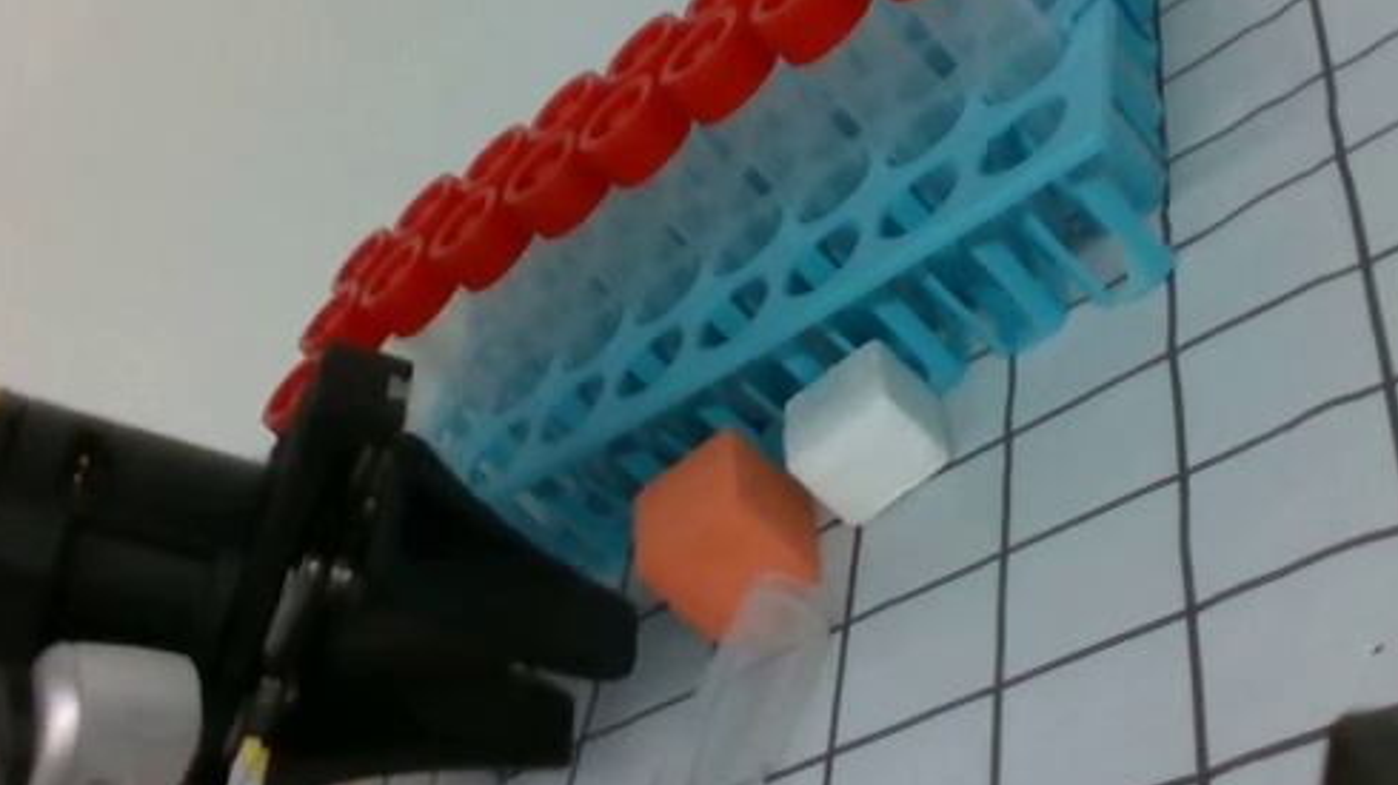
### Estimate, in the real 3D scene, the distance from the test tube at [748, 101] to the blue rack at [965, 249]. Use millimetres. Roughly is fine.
68 mm.

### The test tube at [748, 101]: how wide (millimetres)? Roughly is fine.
26 mm.

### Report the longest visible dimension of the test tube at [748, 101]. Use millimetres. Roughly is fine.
59 mm.

